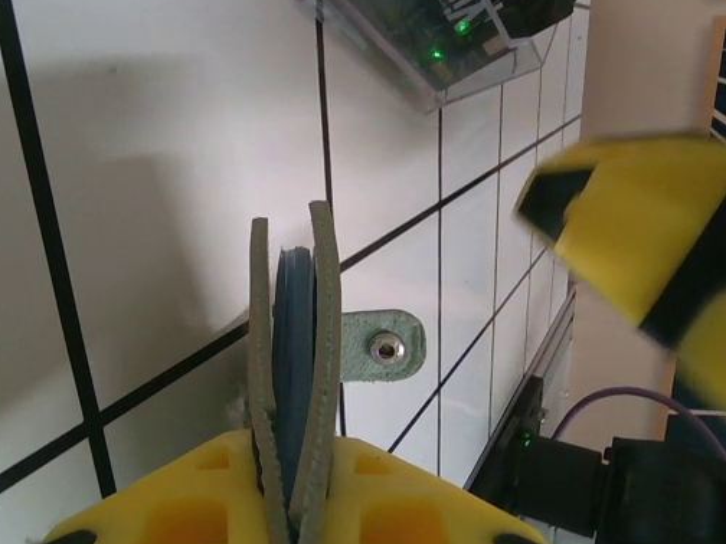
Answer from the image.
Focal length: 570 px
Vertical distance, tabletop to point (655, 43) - 54 mm.
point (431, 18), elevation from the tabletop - 23 mm.
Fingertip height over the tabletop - 49 mm.
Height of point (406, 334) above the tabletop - 39 mm.
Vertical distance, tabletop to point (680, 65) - 77 mm.
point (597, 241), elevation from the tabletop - 78 mm.
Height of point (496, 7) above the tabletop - 39 mm.
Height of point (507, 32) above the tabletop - 38 mm.
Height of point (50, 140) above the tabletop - 0 mm.
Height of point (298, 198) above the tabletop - 0 mm.
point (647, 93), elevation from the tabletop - 53 mm.
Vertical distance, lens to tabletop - 97 mm.
